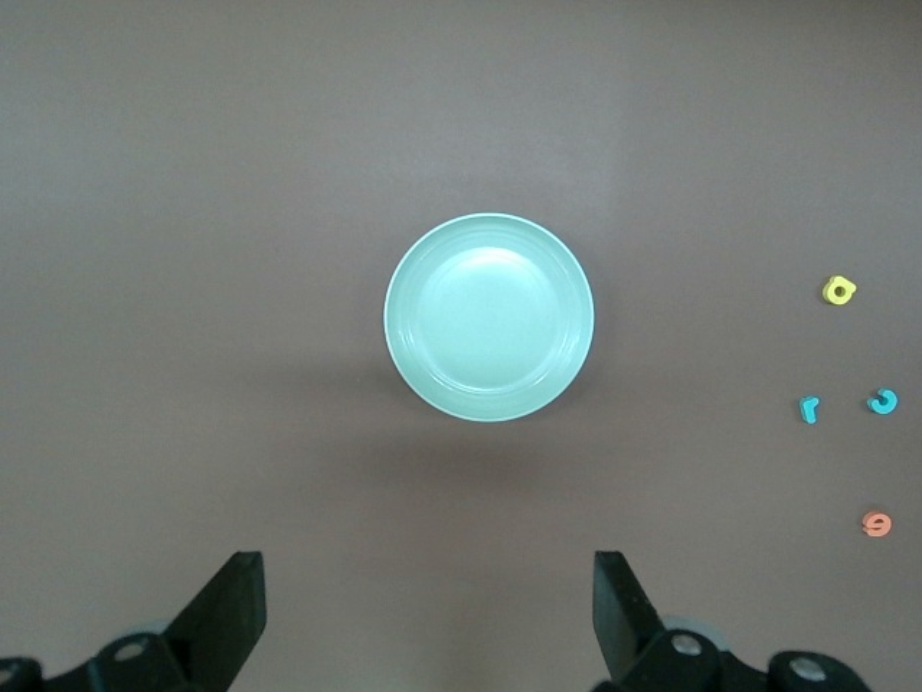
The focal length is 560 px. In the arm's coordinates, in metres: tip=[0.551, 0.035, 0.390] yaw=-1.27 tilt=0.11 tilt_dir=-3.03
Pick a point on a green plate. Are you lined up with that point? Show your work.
Green plate: pixel (487, 303)
Where the gripper would land: (462, 338)
Gap right in the picture ~ 0.025 m
Gap up in the picture ~ 0.034 m
Picture right, in the arm's axes = (cos(yaw), sin(yaw)) = (cos(-1.27), sin(-1.27)) = (0.296, -0.955)
Picture up, in the arm's axes = (-sin(yaw), cos(yaw)) = (0.955, 0.296)
Move = gap right * picture right + gap up * picture up = 0.025 * (0.296, -0.955) + 0.034 * (0.955, 0.296) = (0.040, -0.014) m
New position = tip + move = (0.551, 0.035) + (0.040, -0.014) = (0.591, 0.021) m
Distance to move = sqrt(0.040**2 + (-0.014)**2) = 0.042 m
Lined up (within 0.02 m)? 0.042 >= 0.02, so no
